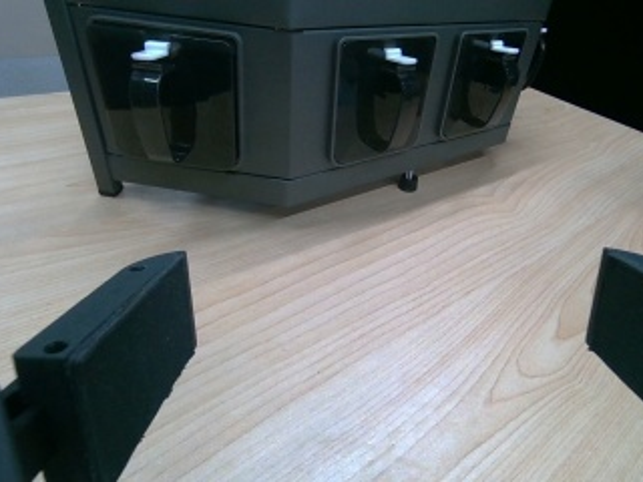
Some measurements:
### What's the distance to point <400, 99> from the camera position?
28 centimetres

### What's the distance to point <603, 191> from the camera position?
44 centimetres

### Length of the straight line joining point <63, 119> and point <79, 334>?
44 centimetres

### How far does point <332, 101> lie from the point of view of this shot?
28 centimetres

### How do point <469, 213> and point <79, 334> compare, which is closer to the camera?
point <79, 334>

### Depth estimate for point <571, 149>, please.
54 centimetres

### Estimate the distance from the camera to point <63, 119>.
43 centimetres

